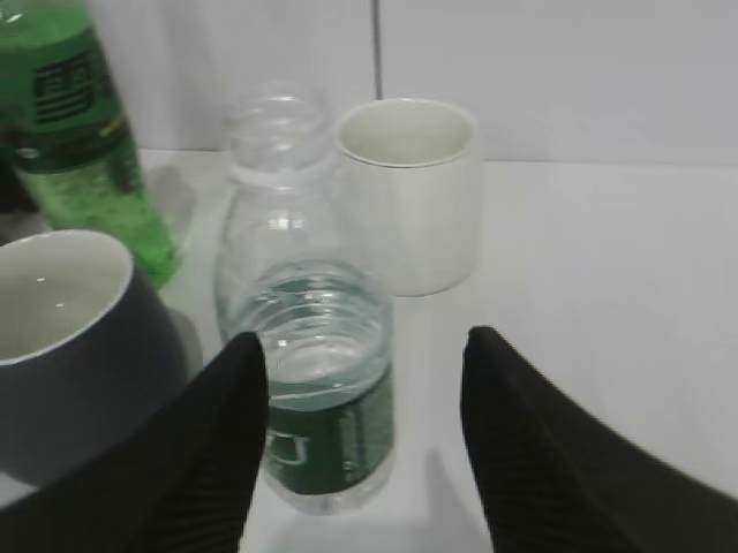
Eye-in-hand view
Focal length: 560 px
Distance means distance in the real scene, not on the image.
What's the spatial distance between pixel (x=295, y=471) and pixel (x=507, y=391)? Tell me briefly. Just about 12.6cm.
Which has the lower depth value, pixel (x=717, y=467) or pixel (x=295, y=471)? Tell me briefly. It's pixel (x=295, y=471).
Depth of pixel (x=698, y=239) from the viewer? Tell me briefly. It's 34.2cm away.
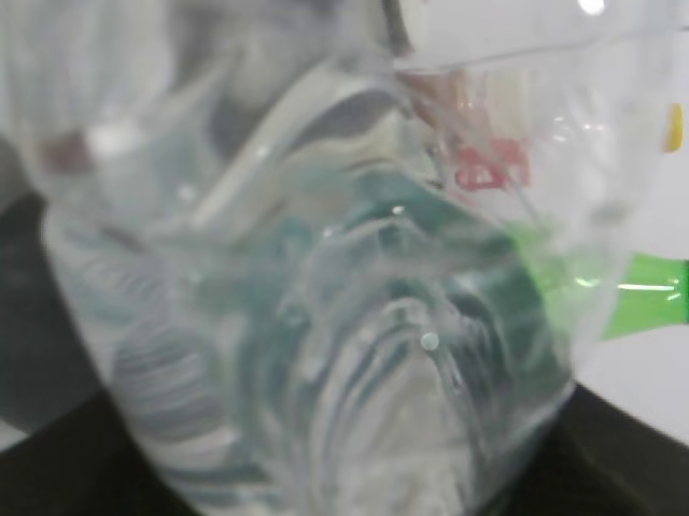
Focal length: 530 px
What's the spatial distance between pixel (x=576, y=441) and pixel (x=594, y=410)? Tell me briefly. Just about 1.2cm.
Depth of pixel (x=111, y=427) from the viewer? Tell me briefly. It's 7.4cm away.
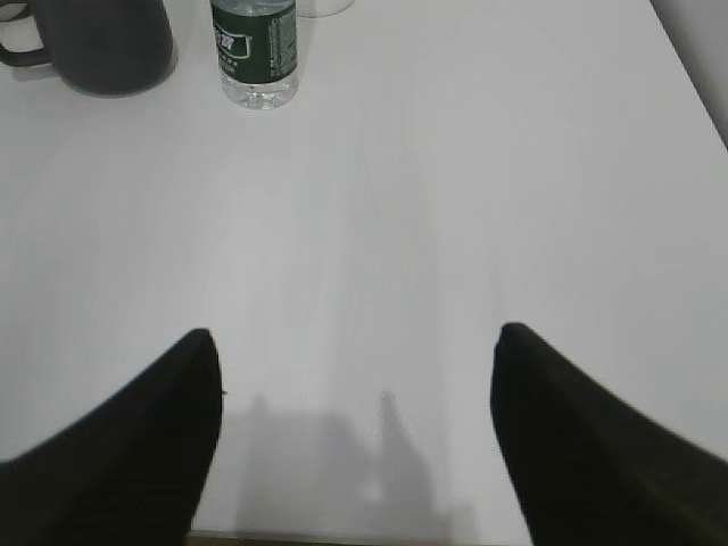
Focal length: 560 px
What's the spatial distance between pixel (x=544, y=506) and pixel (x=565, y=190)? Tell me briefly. Just about 32.0cm.
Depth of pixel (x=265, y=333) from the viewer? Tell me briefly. It's 30.6cm away.
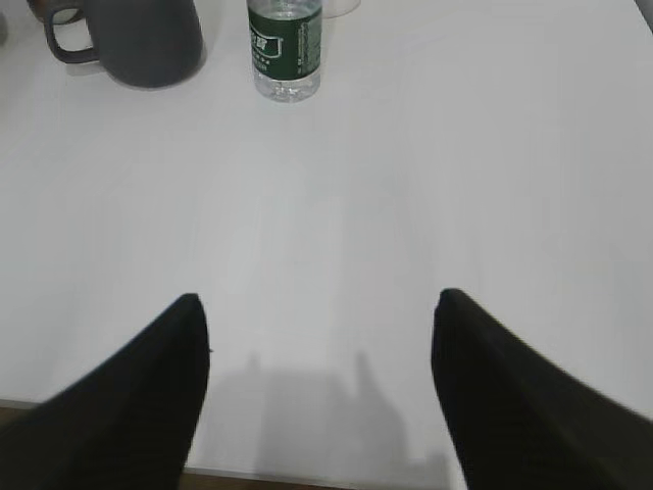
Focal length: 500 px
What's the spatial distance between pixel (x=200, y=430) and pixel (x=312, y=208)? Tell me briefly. Just about 15.9cm.
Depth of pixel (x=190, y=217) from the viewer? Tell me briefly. It's 34.5cm away.
